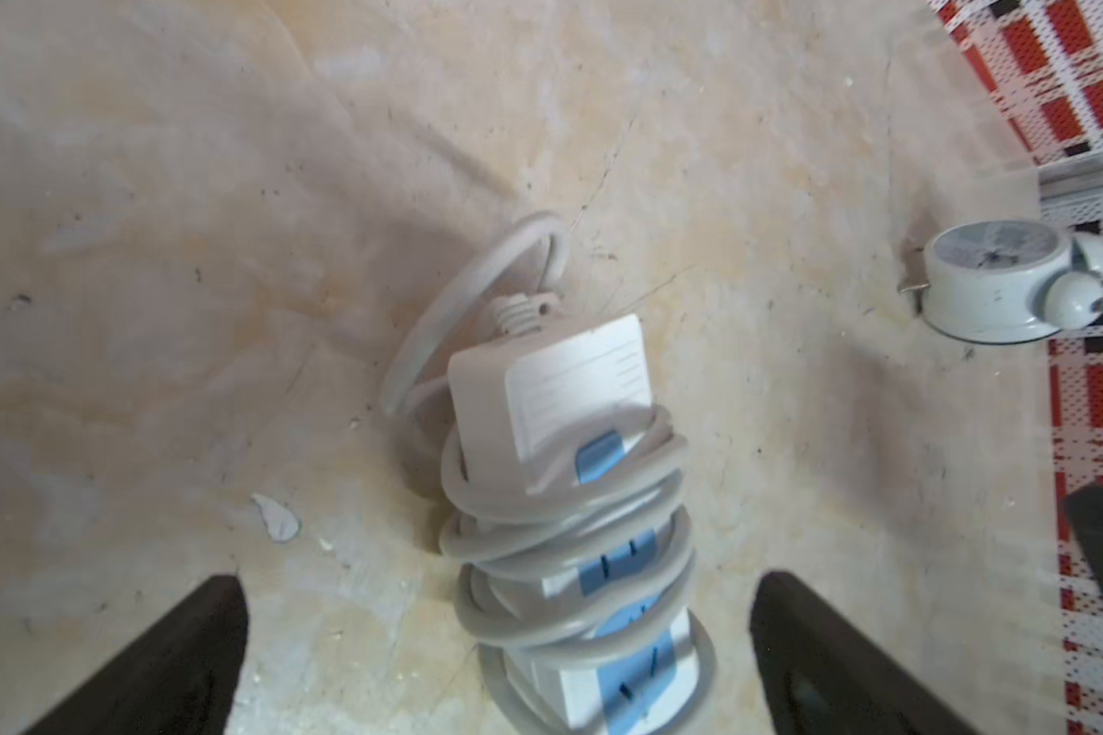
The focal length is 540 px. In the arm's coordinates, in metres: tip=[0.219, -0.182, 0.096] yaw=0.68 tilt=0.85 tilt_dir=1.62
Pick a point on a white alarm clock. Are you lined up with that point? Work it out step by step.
White alarm clock: pixel (1015, 275)
Where the gripper would land if it went straight down: (339, 516)
Error right in the image ≈ 0.403 m
Error up in the image ≈ 0.106 m
Image right, in the arm's axes = (cos(yaw), sin(yaw)) = (cos(0.68), sin(0.68)) = (0.778, 0.629)
Image up, in the arm's axes = (-sin(yaw), cos(yaw)) = (-0.629, 0.778)
Move = error right · image right + error up · image up = 0.403 · (0.778, 0.629) + 0.106 · (-0.629, 0.778) = (0.247, 0.336) m
Goal = tip + move = (0.219, -0.182) + (0.247, 0.336) = (0.466, 0.154) m
Distance to move = √(0.247² + 0.336²) = 0.417 m
Lined up (within 0.02 m)? 0.417 ≥ 0.02, so no
